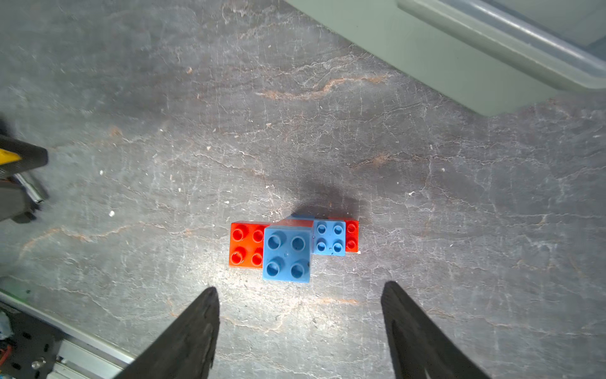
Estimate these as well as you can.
How much farther than the spot at pixel column 523, row 122 is the spot at pixel column 95, row 109 from the camera?
Answer:
~60 mm.
What depth does the camera see the spot at pixel column 82, row 141 at?
Answer:
~317 mm.
Could you estimate how far the spot at pixel column 111, row 337 is from the camera?
Answer:
~289 mm.
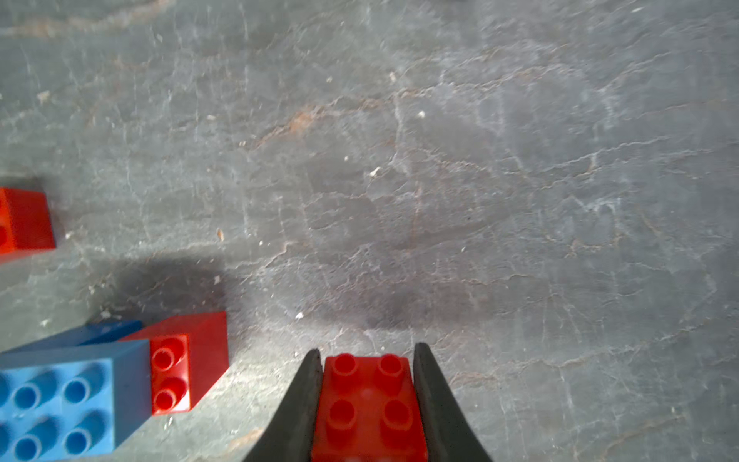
How much farther than the spot at pixel column 68, row 436 is the spot at pixel column 626, row 340 from the camera?
Answer:
~82 mm.
What depth does the camera see the spot at pixel column 639, row 433 at?
Answer:
~169 mm.
Could you estimate how far the spot at pixel column 377, row 318 is from the camera?
Answer:
~161 mm.
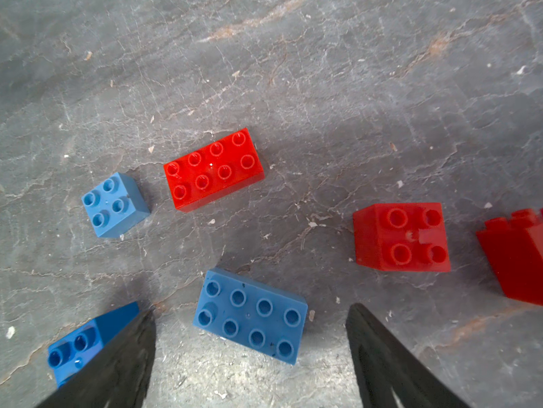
How much farther than the spot at pixel column 278, row 315 is the spot at pixel column 162, row 40 from the camera?
Answer:
~52 mm.
What depth does the camera see the spot at pixel column 347, row 243 at?
Answer:
~160 mm.
Could you estimate how far the spot at pixel column 399, row 353 is from the camera?
Answer:
~74 mm.
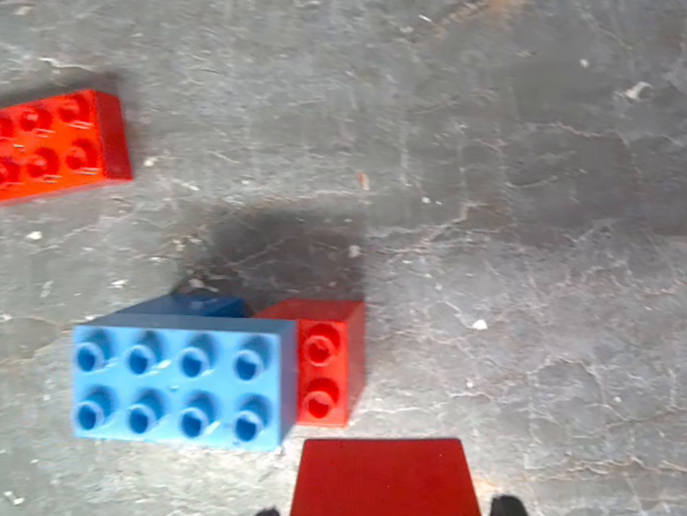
What depth does the camera see the spot at pixel column 384, row 367 at?
Answer:
~220 mm.
Could you estimate how far the spot at pixel column 667, row 151 is from the camera?
Answer:
~194 mm.
